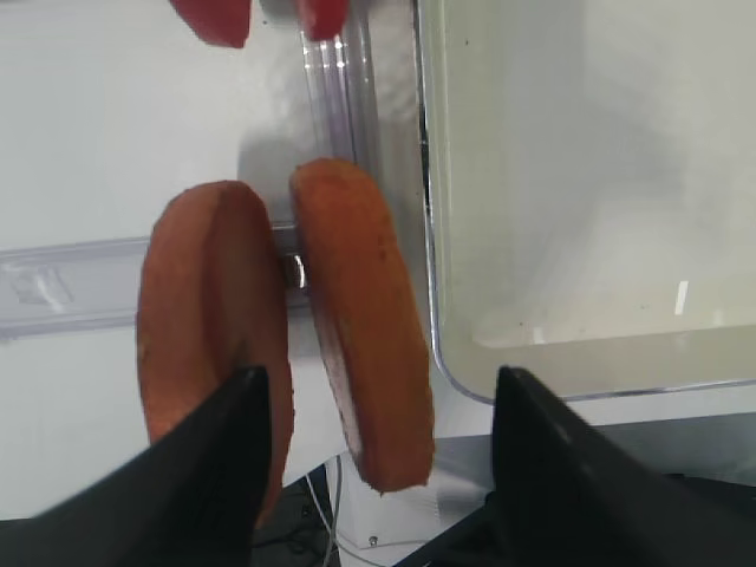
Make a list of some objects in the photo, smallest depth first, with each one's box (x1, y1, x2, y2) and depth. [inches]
orange sausage-shaped object: [291, 159, 435, 491], 4.8 in
orange sausage-shaped object: [136, 181, 294, 515], 5.1 in
clear plastic strip: [301, 0, 380, 182], 7.5 in
beige plastic tray: [419, 0, 756, 398], 8.0 in
clear plastic strip: [0, 224, 307, 340], 8.6 in

